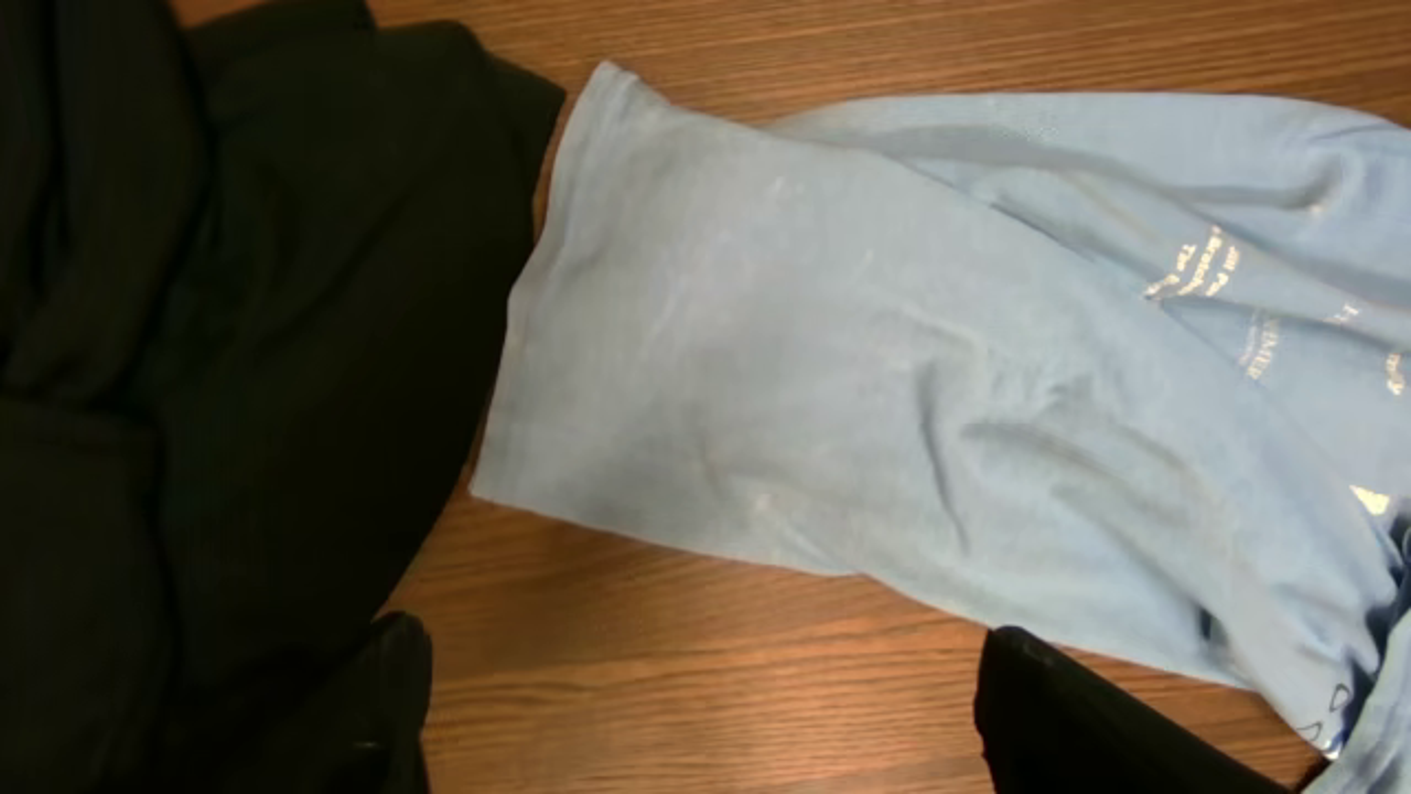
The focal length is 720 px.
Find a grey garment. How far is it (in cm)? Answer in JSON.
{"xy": [957, 345], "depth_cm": 31.0}
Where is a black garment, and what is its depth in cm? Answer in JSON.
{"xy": [272, 168], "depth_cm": 27.7}
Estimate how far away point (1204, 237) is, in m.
0.309
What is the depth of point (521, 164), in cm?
28.5
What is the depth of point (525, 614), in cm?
31.4
